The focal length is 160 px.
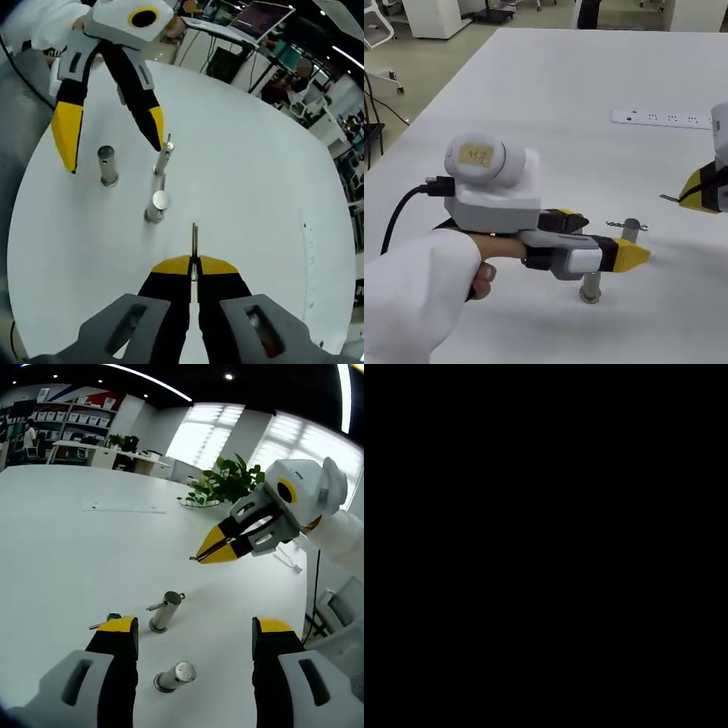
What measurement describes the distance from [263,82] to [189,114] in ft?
6.341

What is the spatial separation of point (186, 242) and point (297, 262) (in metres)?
0.258

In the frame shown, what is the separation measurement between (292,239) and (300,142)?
0.405 meters

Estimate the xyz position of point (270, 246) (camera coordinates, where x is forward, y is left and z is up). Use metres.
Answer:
(0.244, -0.160, -0.118)

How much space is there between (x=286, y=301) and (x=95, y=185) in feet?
1.315

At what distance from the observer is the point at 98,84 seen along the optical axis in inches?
11.61

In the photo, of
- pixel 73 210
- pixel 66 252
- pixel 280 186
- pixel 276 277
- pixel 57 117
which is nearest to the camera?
pixel 57 117

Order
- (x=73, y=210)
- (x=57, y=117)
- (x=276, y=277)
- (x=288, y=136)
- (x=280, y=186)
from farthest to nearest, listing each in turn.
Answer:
(x=288, y=136)
(x=280, y=186)
(x=276, y=277)
(x=73, y=210)
(x=57, y=117)

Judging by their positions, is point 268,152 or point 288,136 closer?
point 268,152

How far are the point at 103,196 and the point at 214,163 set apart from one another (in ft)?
0.632

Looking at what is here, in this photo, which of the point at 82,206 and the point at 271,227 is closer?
the point at 82,206

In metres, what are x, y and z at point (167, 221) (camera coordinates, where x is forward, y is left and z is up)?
(0.213, 0.019, -0.054)

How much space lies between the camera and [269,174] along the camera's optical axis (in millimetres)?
325

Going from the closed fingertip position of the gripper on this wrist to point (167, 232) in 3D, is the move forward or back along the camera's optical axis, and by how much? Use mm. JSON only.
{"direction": "forward", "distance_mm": 82}

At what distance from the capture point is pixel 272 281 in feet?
0.702

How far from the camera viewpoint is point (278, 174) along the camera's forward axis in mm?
339

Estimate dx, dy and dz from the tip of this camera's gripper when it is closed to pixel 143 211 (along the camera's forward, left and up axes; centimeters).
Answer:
(8.6, 6.0, 2.5)

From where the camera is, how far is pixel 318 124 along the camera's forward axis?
2235 mm

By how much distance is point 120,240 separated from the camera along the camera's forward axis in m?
0.183

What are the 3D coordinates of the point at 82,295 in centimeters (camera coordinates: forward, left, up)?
(13.3, 12.4, -13.9)

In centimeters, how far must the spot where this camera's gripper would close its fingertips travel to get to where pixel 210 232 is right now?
10.6

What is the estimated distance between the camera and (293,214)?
0.986 feet

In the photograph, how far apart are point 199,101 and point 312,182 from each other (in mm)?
427

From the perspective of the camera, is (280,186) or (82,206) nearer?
(82,206)

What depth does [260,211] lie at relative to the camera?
0.271 meters

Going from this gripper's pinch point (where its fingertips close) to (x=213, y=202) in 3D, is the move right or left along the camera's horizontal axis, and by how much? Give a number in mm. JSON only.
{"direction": "right", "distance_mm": 41}

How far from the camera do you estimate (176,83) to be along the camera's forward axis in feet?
1.226
